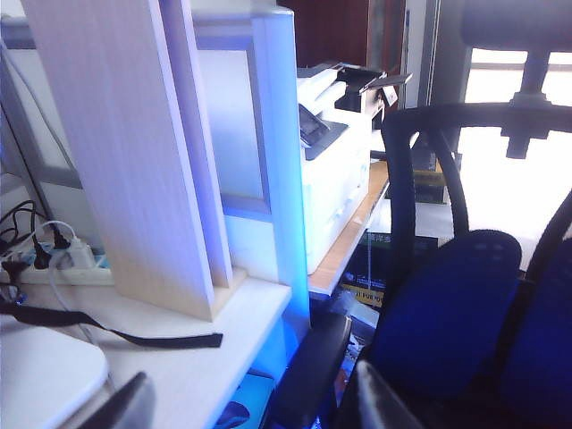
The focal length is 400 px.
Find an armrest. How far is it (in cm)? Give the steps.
Location: (310, 374)
Opposite edges: (292, 360), (333, 381)
Size in pixels = sqrt((333 - 292)^2 + (381 - 360)^2) = 46 px
Real size: about 7.8 cm
Distance = focal length * real size / size in pixels = 400 * 7.8 / 46 = 67.8 cm
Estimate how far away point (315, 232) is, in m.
0.822
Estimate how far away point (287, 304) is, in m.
0.738
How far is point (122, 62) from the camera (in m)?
0.496
